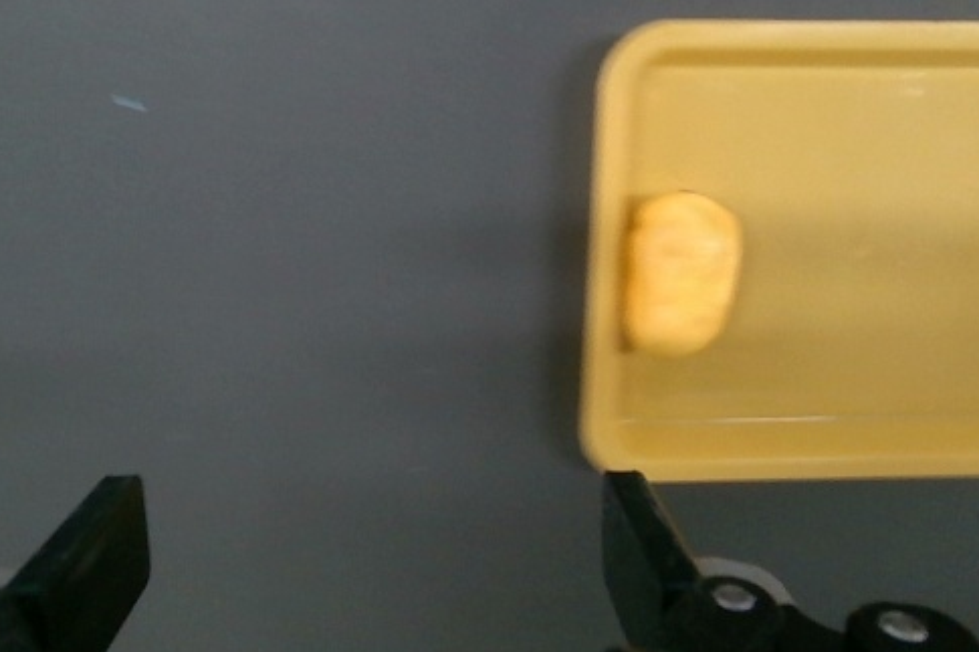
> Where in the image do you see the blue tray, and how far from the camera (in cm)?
I can't tell, because I don't see any blue tray.
